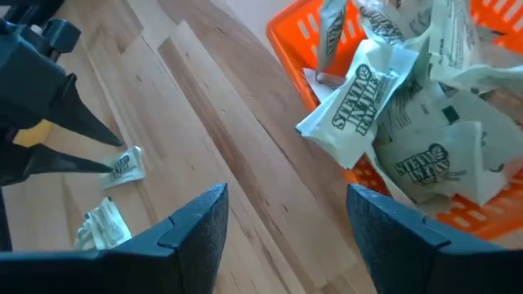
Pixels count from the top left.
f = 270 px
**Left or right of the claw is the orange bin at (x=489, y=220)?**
right

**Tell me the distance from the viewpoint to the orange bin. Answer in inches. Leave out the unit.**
4.3

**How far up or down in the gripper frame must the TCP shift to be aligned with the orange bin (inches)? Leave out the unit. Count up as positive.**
-0.4

